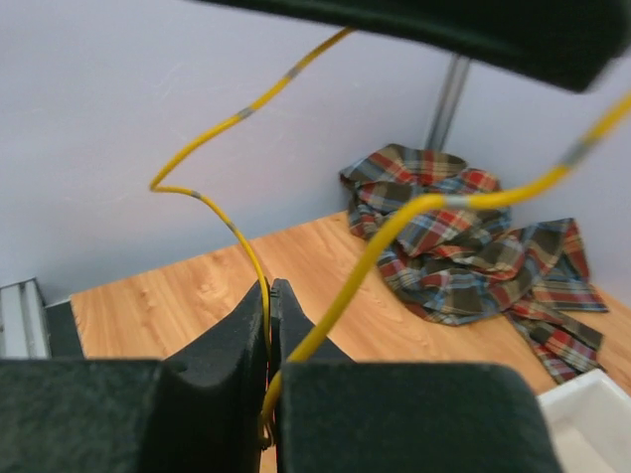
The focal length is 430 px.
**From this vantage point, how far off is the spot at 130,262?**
It's 635 millimeters away.

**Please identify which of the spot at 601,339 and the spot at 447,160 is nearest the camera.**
The spot at 601,339.

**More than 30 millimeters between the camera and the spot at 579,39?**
Yes.

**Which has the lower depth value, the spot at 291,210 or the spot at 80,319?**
Going with the spot at 80,319.

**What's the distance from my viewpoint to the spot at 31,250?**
Roughly 539 millimeters from the viewpoint.

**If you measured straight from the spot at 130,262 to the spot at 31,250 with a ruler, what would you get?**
They're about 135 millimeters apart.

